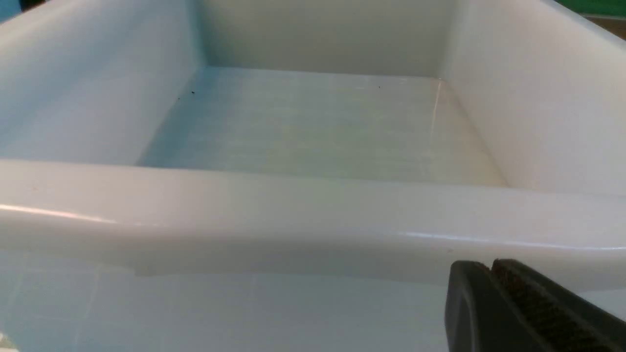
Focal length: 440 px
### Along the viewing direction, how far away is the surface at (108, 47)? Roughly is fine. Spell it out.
Thirty-four centimetres.

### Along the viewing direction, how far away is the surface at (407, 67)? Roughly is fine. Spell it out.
Fifty-nine centimetres.

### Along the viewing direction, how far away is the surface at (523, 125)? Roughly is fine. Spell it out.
Thirty-nine centimetres.

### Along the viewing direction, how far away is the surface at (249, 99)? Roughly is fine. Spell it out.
Fifty-one centimetres.

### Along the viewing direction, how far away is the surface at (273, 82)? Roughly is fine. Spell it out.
Fifty-six centimetres.

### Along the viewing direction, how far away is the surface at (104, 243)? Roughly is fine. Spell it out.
Fourteen centimetres.

